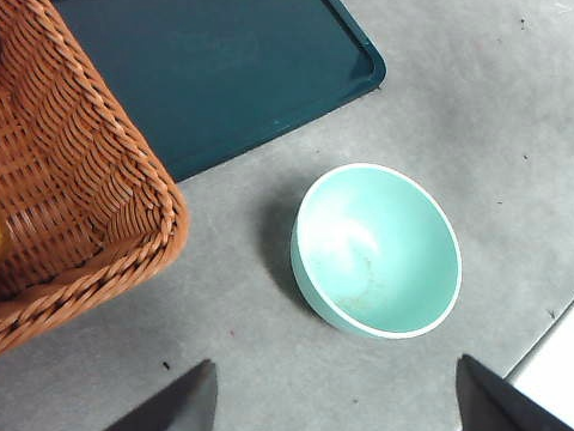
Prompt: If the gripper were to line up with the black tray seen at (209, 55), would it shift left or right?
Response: Relative to my fingers, the black tray seen at (209, 55) is on my left.

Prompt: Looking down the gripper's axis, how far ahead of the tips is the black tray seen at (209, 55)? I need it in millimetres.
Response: Depth-wise, along the approach, the black tray seen at (209, 55) lies in front of the fingers by 329 mm.

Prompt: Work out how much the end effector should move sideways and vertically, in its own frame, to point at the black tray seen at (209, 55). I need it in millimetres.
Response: The alignment correction needed for the black tray seen at (209, 55) in the end effector's frame is 99 mm to the left and 59 mm up.

